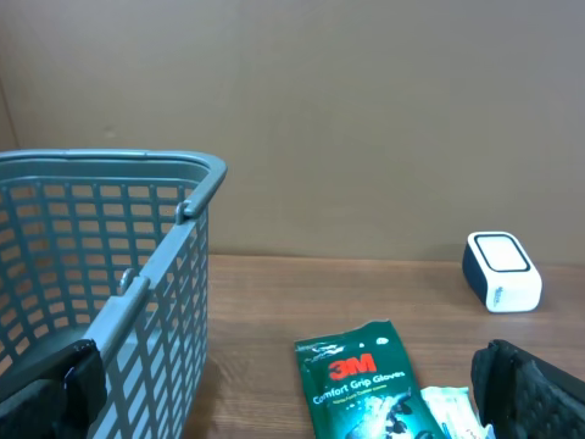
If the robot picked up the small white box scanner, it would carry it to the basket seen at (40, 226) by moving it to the left in the frame.
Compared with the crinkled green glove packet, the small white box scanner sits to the right in the photo.
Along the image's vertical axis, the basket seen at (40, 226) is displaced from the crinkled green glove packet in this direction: up.
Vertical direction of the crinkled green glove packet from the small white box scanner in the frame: down
